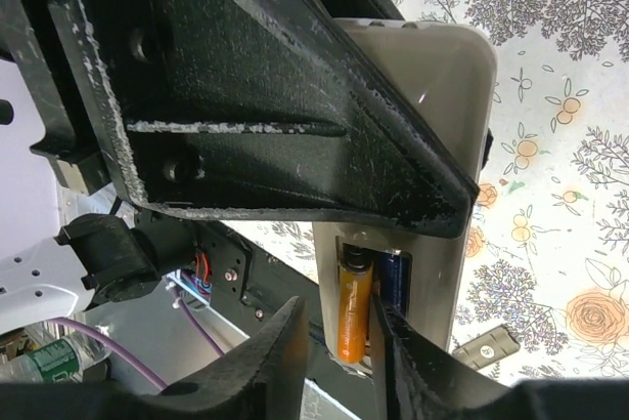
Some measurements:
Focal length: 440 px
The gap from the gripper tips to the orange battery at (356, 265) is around 0.019 m.
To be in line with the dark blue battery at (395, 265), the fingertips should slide 0.017 m right.
